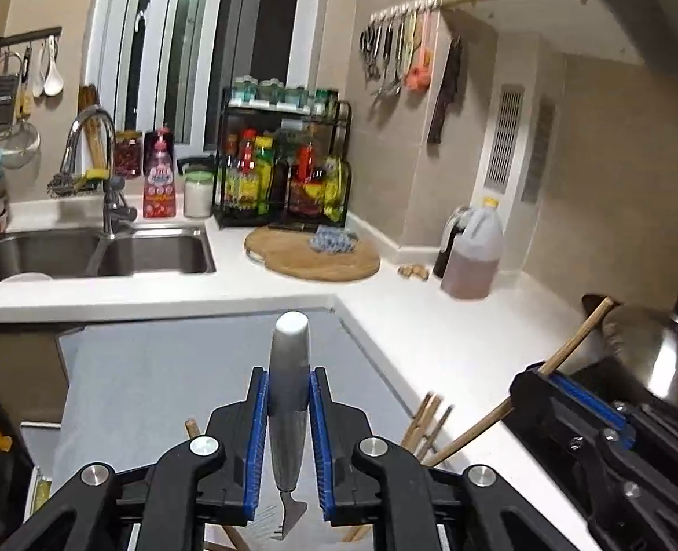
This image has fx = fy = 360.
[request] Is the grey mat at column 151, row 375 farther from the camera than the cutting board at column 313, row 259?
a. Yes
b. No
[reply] b
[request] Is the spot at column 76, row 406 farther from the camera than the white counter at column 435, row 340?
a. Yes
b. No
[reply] b
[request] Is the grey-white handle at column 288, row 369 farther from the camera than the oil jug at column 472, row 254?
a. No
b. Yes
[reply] a
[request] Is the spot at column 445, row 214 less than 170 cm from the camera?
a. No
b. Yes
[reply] b
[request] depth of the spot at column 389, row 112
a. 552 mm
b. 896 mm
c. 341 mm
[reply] b
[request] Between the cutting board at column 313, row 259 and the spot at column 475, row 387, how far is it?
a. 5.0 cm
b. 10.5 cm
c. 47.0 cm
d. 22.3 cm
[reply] c
